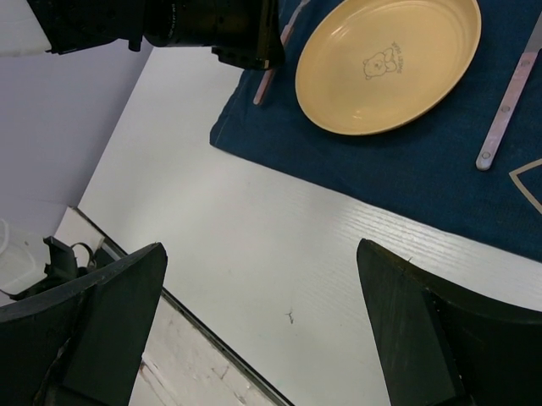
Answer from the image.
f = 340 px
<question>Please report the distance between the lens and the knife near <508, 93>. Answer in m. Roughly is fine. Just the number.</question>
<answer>0.29</answer>
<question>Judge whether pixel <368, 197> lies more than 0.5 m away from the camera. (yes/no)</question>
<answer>No</answer>
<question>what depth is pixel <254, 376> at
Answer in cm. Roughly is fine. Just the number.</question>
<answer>36</answer>
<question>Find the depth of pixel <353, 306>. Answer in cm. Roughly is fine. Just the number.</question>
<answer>33</answer>
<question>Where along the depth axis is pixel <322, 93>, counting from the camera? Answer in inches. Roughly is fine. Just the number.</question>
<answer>16</answer>
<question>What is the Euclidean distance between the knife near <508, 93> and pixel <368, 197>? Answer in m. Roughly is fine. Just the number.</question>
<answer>0.15</answer>
